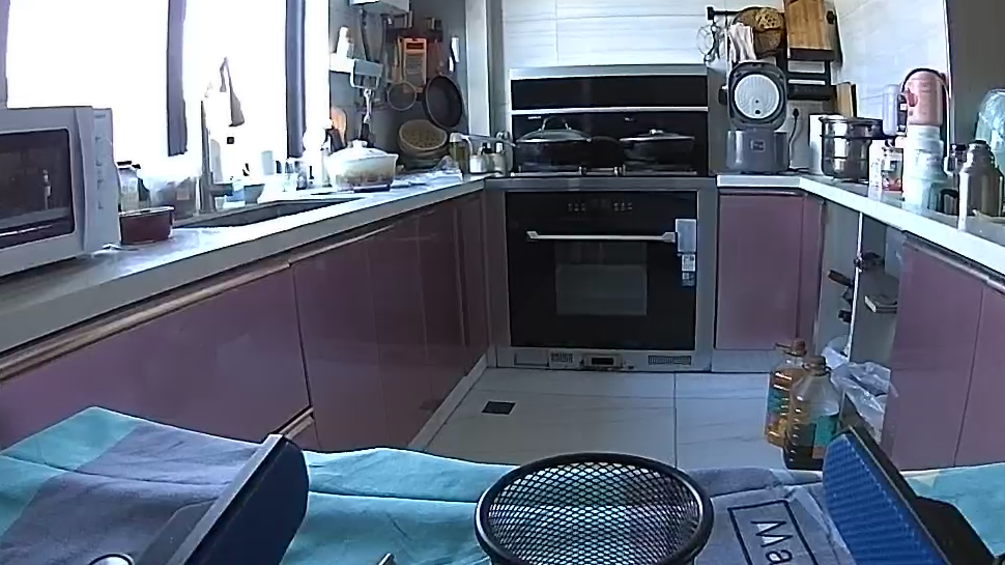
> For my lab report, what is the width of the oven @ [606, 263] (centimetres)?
81.8
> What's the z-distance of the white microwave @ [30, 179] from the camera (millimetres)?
671
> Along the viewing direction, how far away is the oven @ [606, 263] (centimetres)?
241.1
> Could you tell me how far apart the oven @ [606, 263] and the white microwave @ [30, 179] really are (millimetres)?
1977
